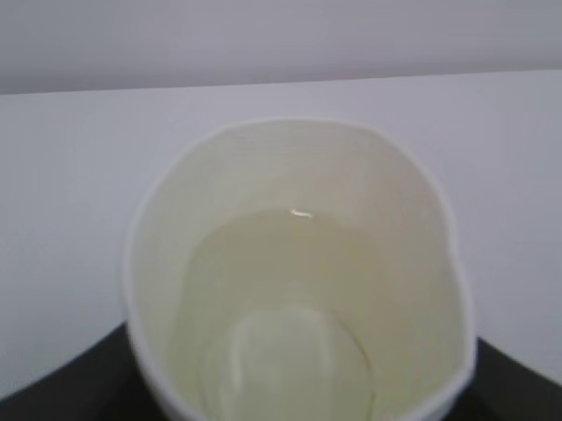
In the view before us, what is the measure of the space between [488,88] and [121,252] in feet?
1.02

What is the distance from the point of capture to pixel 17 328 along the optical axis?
0.17 meters

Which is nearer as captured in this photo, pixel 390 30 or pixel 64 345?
pixel 64 345

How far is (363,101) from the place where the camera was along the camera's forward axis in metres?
0.33

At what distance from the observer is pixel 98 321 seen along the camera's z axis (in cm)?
17.0

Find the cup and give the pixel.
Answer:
(299, 281)

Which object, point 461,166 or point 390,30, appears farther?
point 390,30

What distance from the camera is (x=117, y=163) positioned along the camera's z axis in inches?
10.04

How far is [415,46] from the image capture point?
1.249ft

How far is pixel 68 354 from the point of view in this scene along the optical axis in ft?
0.52

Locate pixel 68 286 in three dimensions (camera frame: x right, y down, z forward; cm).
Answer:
(-8.9, 3.8, 18.3)

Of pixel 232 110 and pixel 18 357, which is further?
pixel 232 110

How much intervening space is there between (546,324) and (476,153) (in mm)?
131

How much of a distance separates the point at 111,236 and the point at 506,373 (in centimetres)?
18.0

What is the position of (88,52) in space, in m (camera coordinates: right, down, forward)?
(-0.149, -0.111, 0.337)

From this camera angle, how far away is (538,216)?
23.1 centimetres

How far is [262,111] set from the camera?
0.31 metres

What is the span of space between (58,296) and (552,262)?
0.723 feet
